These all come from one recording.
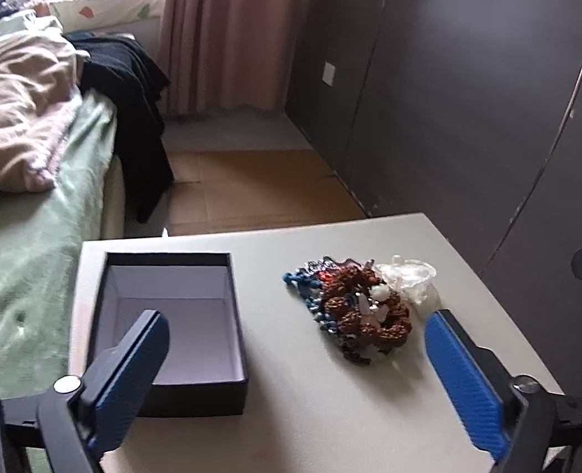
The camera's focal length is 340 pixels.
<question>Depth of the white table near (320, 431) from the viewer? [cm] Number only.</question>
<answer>22.6</answer>
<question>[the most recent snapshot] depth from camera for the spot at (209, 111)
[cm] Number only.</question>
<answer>163.4</answer>
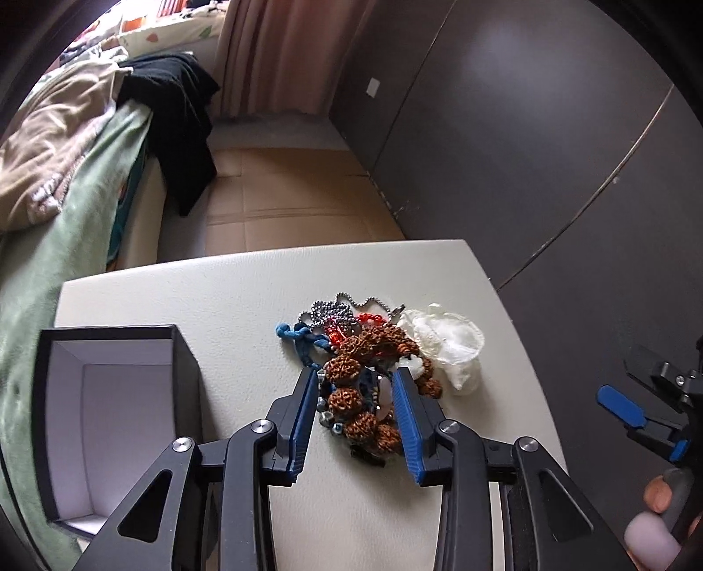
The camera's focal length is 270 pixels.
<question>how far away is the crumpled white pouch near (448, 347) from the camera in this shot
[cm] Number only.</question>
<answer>19.0</answer>
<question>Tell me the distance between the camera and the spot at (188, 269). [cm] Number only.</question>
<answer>18.7</answer>
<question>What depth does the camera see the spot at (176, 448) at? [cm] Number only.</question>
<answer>6.1</answer>
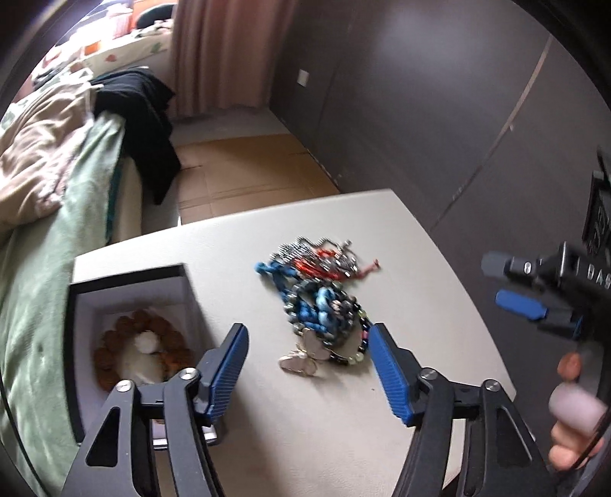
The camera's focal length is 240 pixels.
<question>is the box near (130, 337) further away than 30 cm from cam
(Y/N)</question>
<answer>N.</answer>
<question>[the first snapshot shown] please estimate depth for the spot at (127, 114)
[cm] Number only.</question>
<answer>75.4</answer>
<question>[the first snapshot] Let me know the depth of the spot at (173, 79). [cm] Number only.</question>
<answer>141.9</answer>
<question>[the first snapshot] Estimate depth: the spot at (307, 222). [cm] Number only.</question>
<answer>113.4</answer>
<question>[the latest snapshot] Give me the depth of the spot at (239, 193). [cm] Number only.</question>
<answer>88.5</answer>
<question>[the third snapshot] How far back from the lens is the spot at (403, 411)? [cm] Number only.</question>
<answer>6.4</answer>
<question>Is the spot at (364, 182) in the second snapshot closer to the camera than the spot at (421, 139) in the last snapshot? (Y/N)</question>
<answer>N.</answer>
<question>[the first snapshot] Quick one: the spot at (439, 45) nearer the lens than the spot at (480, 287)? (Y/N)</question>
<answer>N.</answer>
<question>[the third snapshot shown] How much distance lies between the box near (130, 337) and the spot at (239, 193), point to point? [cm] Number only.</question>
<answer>83.5</answer>
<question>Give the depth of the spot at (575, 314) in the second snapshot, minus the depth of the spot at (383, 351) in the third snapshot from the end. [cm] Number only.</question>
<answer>15.4</answer>
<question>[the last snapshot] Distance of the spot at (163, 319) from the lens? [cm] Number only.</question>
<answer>15.5</answer>
